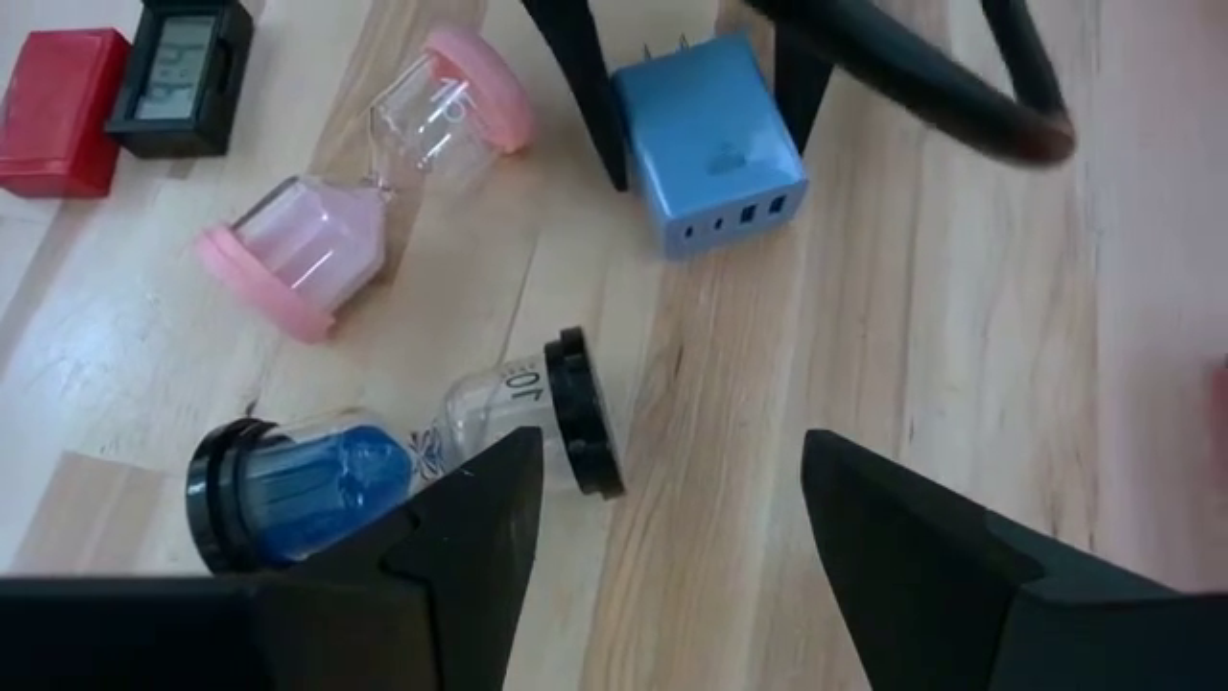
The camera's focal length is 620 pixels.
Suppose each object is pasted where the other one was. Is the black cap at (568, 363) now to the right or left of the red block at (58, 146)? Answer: left
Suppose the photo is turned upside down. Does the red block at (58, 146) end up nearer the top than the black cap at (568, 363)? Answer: no
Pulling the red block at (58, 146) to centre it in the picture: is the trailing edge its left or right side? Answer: left
